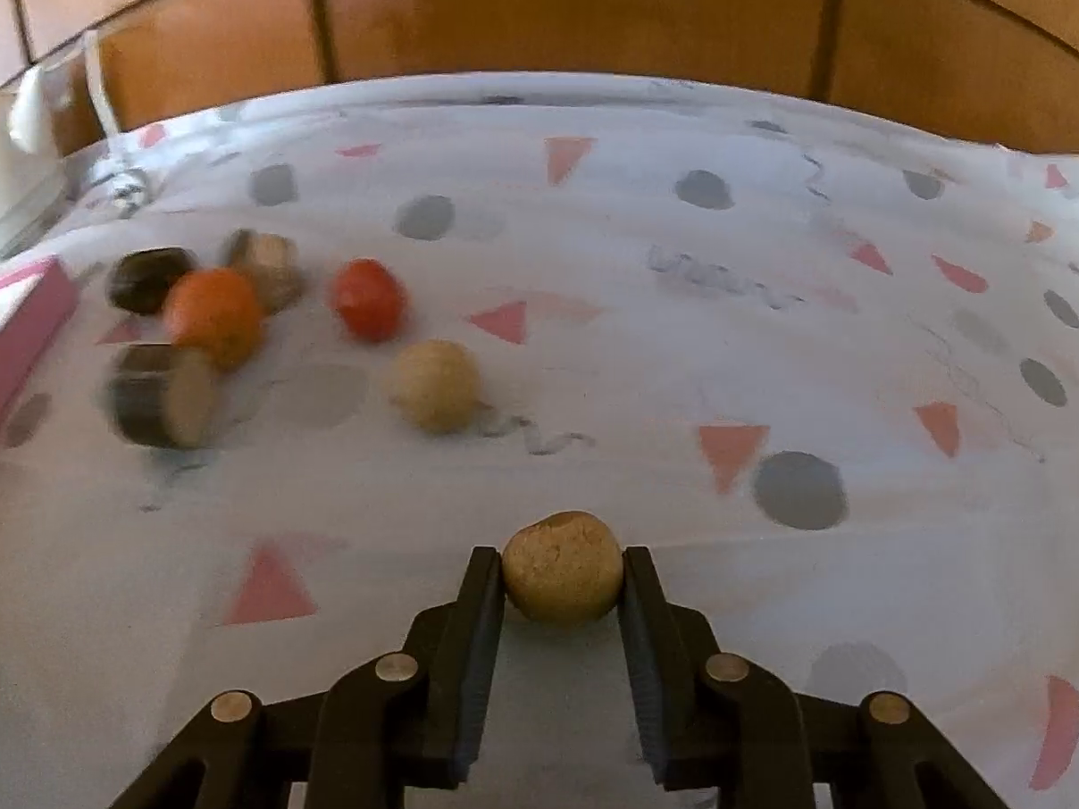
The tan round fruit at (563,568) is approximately 25 millimetres in width.
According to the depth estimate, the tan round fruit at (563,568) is 107 millimetres from the camera.
